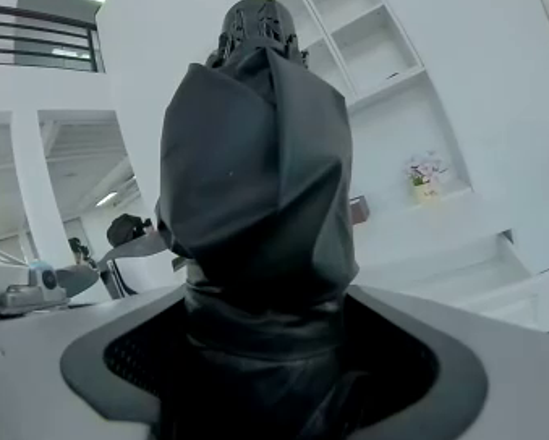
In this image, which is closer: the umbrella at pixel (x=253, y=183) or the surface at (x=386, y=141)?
The umbrella at pixel (x=253, y=183), it seems.
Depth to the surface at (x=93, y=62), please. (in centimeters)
Depth: 195.6 centimeters.
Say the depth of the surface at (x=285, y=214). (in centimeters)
Somewhere near 7.6 centimeters.
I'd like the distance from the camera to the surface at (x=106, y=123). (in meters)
The depth is 2.197 meters.
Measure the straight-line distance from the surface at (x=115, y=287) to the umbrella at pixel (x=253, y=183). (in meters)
I'd say 1.751 meters.
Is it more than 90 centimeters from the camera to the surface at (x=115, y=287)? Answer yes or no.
Yes.
